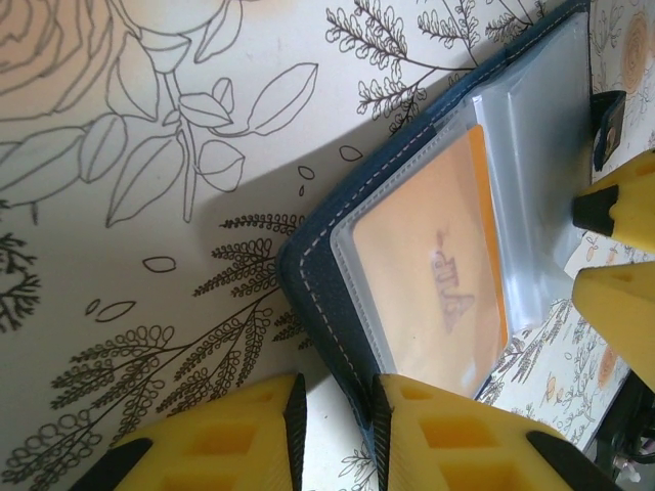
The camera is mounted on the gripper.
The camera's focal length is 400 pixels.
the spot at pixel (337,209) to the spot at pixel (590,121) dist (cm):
14
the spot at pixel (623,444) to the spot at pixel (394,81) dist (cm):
41
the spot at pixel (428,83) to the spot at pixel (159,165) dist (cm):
7
